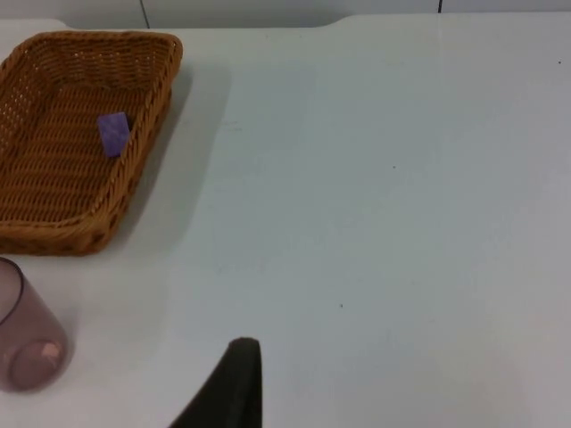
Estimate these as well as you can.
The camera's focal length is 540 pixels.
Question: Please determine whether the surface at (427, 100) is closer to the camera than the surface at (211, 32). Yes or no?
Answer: yes

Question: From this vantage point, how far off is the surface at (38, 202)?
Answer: About 537 mm from the camera.

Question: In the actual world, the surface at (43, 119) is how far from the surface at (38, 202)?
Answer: I'd say 130 mm.

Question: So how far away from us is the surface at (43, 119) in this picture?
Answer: I'd estimate 618 mm.

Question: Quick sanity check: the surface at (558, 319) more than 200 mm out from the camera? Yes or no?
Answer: yes

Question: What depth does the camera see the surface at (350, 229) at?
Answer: 489 mm from the camera.

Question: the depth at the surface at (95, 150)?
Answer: The depth is 578 mm.

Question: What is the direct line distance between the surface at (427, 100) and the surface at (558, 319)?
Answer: The distance is about 281 mm.

